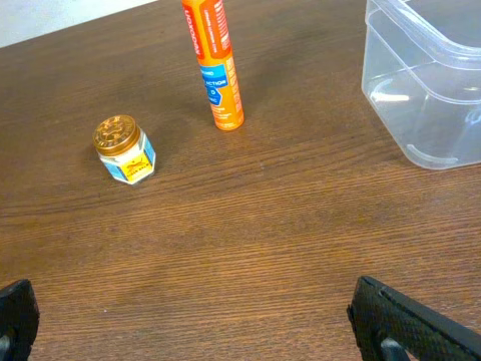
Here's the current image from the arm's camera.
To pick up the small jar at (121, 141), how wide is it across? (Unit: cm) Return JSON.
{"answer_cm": 4.3}
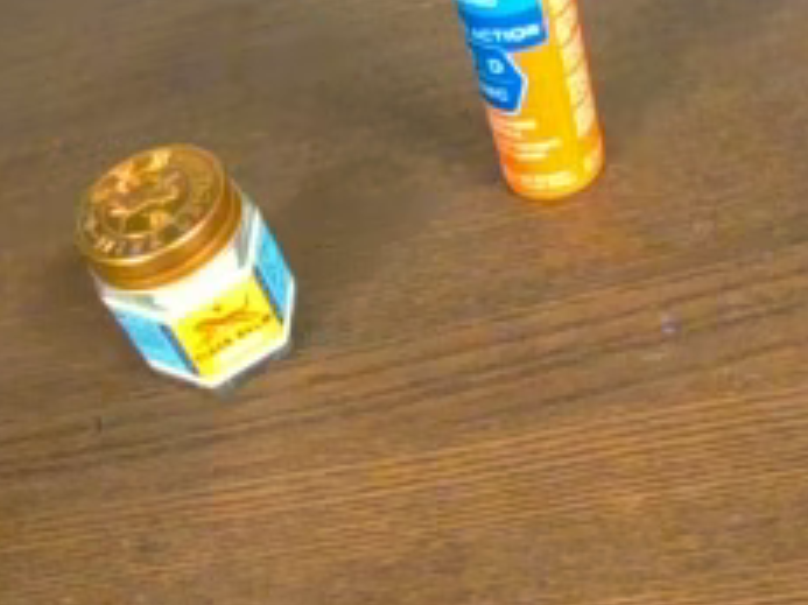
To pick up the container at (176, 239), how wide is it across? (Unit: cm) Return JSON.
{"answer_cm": 4.2}
